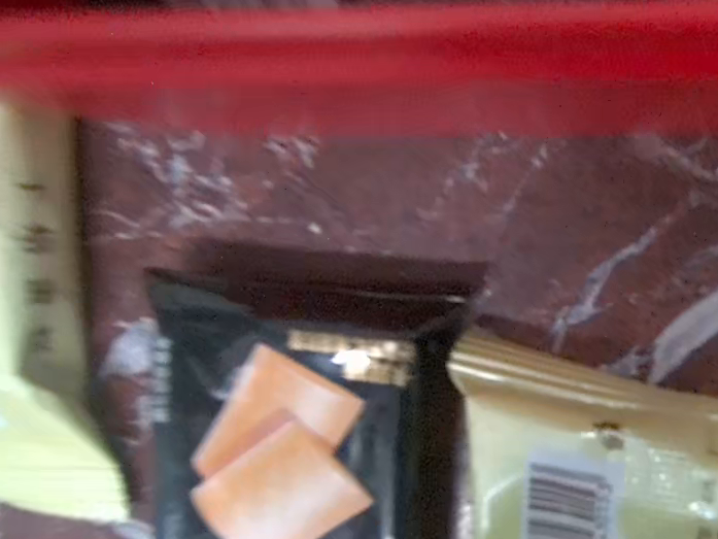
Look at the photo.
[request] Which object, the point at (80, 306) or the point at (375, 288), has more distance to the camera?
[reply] the point at (80, 306)
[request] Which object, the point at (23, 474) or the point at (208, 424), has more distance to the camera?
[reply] the point at (23, 474)
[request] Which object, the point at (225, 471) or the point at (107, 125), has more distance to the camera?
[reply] the point at (107, 125)
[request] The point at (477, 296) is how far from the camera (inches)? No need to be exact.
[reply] 5 inches
